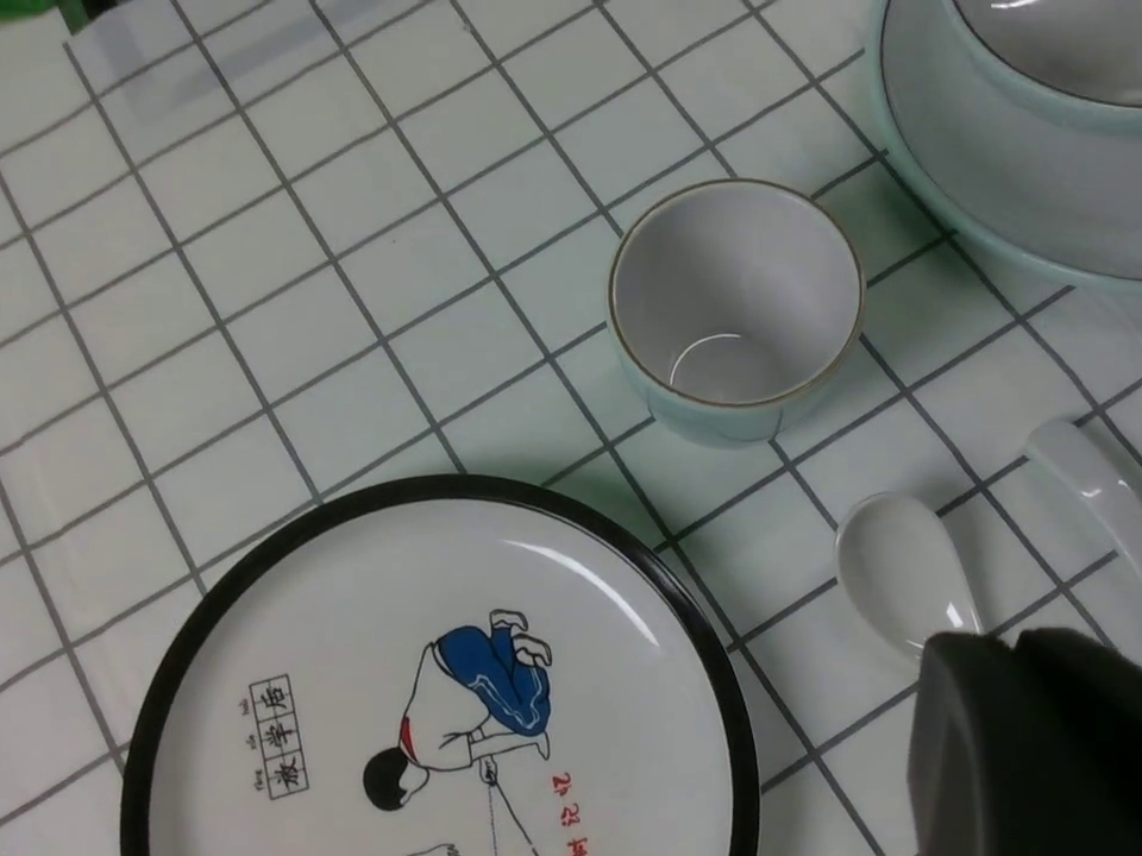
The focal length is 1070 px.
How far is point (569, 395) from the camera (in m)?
0.383
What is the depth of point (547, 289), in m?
0.397
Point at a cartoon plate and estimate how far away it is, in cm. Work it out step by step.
Pixel: (343, 595)
Edges: (159, 665), (729, 665)
Size in pixels = 729 − 159 = 570 px
Real size ≈ 17.8 cm
Depth = focal length × real size / size in pixels = 1070 × 17.8 / 570 = 33.4 cm
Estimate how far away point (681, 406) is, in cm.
30.2
